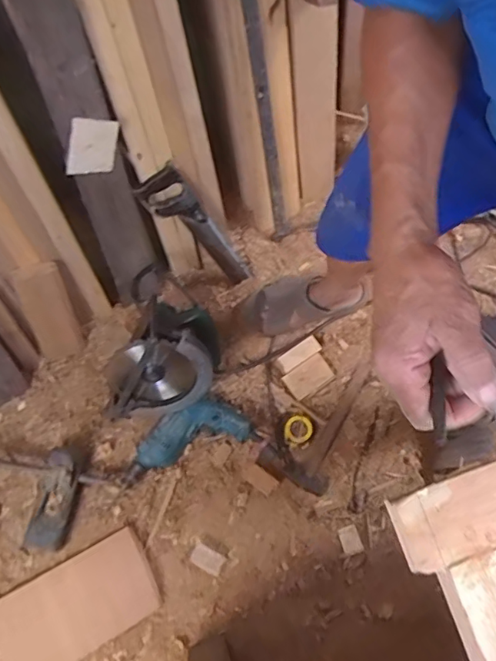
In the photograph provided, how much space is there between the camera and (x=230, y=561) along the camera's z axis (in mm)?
1007

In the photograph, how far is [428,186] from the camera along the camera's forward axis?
37.1 cm

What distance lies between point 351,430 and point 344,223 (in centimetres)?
52.8

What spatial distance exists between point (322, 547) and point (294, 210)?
72.5 centimetres

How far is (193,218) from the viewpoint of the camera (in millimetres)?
1050

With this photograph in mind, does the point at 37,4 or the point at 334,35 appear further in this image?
the point at 334,35

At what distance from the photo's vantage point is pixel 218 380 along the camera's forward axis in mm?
1125

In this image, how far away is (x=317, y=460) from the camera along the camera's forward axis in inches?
42.31

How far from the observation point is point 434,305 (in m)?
0.336

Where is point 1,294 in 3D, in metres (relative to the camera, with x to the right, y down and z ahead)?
(-0.441, -0.066, 0.977)

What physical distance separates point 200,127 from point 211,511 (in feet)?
2.458

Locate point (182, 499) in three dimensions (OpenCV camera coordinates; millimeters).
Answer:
(-123, 321, 1044)

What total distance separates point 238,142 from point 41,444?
0.714m

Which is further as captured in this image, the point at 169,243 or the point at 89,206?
the point at 169,243

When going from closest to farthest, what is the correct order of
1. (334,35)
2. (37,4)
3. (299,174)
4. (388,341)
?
(388,341) → (37,4) → (334,35) → (299,174)

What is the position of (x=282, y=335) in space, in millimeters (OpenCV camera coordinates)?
(77, 10, 1160)

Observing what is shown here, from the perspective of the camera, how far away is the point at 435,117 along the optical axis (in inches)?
14.80

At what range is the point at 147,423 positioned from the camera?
1.089m

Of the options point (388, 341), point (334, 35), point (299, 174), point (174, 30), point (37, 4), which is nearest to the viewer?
point (388, 341)

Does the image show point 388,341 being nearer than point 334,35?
Yes

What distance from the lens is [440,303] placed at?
0.335 metres

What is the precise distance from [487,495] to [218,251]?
0.798m

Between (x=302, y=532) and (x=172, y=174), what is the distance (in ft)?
2.373
